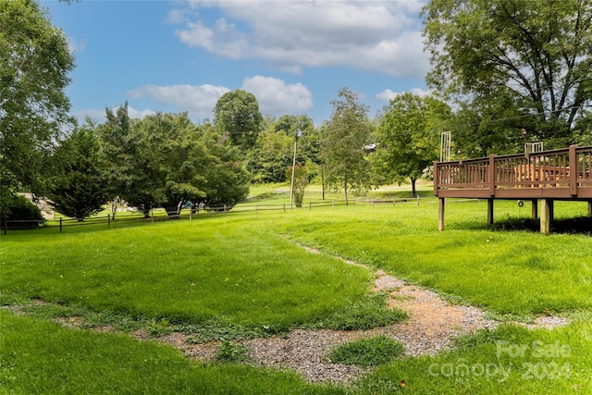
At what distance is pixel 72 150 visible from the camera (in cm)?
2047

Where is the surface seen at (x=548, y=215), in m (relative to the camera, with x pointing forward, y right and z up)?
(9.93, 6.63, -0.46)

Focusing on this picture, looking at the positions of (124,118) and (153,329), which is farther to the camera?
(124,118)

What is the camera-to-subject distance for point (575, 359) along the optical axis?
3668 millimetres

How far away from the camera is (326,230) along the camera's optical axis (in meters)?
14.2

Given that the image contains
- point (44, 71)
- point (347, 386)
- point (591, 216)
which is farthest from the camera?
point (44, 71)

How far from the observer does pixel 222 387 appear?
3.45 metres

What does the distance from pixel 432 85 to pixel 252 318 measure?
955 inches

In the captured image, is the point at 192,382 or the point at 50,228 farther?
the point at 50,228

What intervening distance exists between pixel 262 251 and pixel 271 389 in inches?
289

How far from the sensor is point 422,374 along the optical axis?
3600mm

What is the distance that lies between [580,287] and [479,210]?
40.6 feet

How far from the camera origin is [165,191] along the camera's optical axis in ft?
84.0

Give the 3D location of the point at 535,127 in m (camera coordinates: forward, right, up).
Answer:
(21.86, 13.79, 4.05)

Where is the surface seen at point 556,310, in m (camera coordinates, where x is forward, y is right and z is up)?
(5.35, 3.68, -1.59)

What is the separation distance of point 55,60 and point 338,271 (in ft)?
61.7

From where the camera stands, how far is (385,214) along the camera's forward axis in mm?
18906

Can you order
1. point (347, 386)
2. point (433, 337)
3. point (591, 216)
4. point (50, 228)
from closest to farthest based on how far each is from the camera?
1. point (347, 386)
2. point (433, 337)
3. point (591, 216)
4. point (50, 228)

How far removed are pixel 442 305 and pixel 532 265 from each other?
2.49m

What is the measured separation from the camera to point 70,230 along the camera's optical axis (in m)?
20.8

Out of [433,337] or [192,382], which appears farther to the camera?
[433,337]

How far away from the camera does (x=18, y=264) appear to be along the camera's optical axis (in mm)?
9852

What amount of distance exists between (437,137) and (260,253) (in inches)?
825
